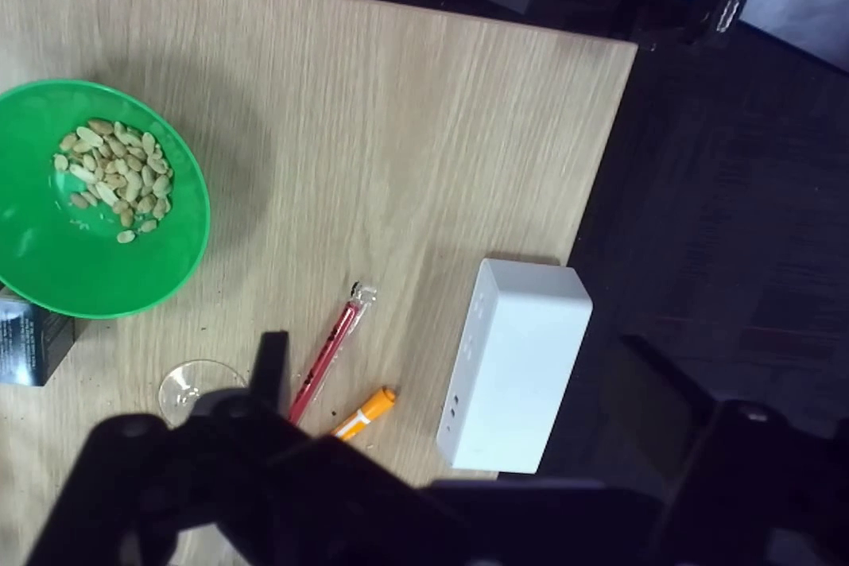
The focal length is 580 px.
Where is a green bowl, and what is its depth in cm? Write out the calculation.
Position in the image: (44, 241)
Opposite edges: (0, 278), (161, 117)
Apparent size = sqrt((161 - 0)**2 + (278 - 117)**2) = 228 px
True size ~ 15.1 cm
Distance from the camera = focal length * true size / apparent size = 580 * 15.1 / 228 = 38.4 cm
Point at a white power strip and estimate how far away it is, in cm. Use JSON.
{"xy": [529, 314], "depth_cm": 44.1}
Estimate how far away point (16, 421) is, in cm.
51.8
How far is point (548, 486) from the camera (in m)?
0.10
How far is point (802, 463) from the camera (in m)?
0.11
